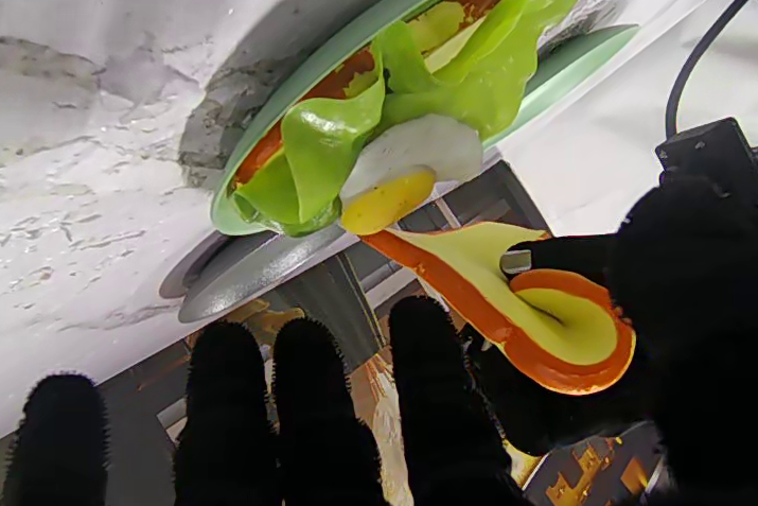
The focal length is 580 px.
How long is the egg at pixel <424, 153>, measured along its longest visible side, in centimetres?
6.0 cm
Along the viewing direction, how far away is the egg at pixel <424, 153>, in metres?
0.225 m
